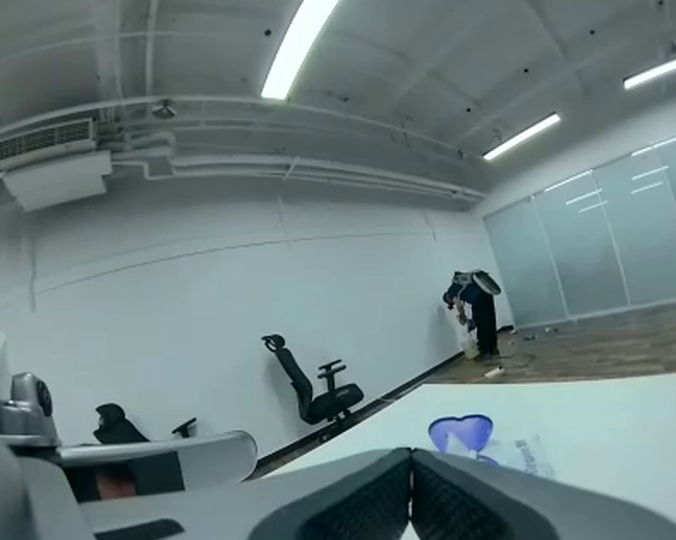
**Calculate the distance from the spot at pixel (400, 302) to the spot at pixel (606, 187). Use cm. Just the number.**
361.3

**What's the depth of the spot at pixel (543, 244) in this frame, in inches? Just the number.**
138.5

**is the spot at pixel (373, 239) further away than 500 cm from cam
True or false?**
False.

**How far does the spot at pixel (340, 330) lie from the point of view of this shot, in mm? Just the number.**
2847

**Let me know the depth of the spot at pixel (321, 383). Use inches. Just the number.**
100.1

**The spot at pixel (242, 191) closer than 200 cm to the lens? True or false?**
False.

